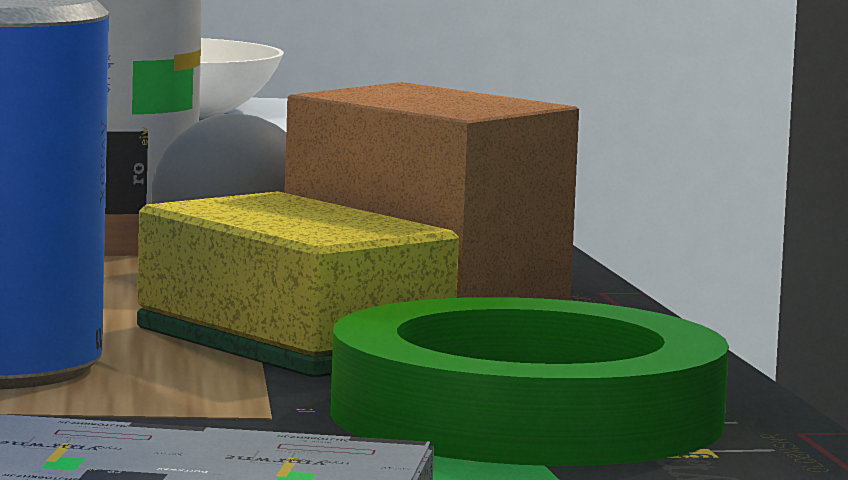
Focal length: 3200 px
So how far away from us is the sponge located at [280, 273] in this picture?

Roughly 95.6 cm from the viewpoint.

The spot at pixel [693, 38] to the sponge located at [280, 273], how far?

Estimated: 311.2 cm.

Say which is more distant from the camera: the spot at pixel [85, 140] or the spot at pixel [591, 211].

My answer is the spot at pixel [591, 211].

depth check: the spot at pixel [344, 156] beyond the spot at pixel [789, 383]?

no

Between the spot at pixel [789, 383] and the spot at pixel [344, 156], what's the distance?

It's about 40.8 cm.

